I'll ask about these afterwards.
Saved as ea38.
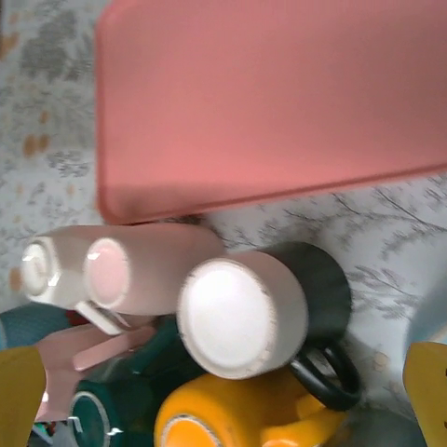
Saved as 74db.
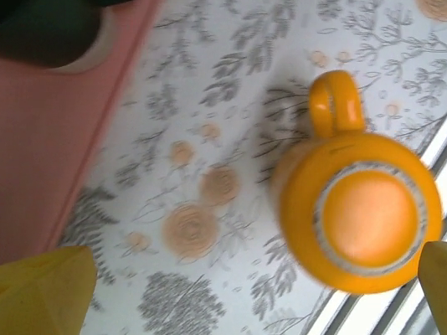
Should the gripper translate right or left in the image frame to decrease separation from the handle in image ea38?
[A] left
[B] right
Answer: [B] right
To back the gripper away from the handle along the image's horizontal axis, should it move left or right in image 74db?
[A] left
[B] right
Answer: [A] left
